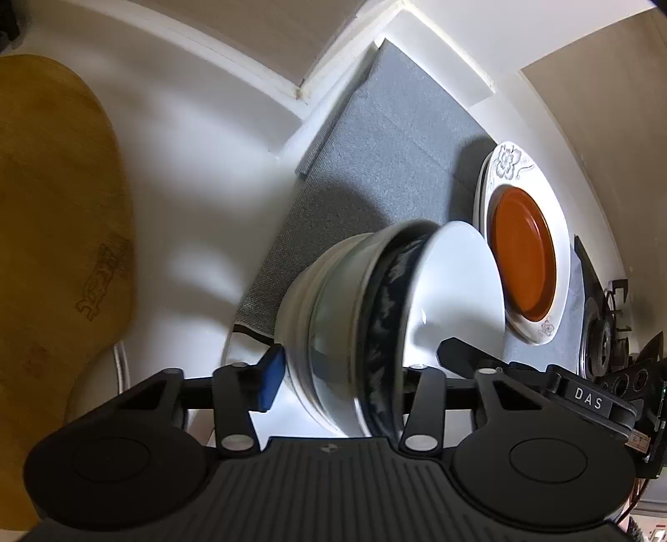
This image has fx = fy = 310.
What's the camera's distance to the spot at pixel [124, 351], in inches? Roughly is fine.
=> 5
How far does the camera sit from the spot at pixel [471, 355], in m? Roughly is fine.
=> 0.16
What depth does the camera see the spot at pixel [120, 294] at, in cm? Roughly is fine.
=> 14
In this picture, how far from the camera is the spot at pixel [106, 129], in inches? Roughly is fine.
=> 5
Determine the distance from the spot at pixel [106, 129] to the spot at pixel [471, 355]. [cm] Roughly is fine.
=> 25
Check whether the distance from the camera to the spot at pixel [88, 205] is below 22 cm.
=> Yes.
